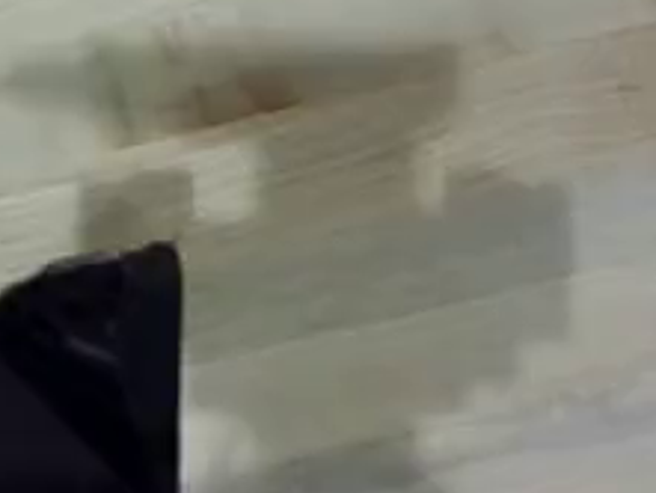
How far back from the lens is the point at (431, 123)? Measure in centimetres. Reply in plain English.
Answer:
Estimated at 44.1 cm.
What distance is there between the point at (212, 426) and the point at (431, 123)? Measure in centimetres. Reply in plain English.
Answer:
I get 15.0 cm.
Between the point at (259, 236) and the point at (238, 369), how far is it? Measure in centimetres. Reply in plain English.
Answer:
Best guess: 5.4 cm.
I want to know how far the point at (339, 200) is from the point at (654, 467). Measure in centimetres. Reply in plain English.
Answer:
Approximately 16.6 cm.
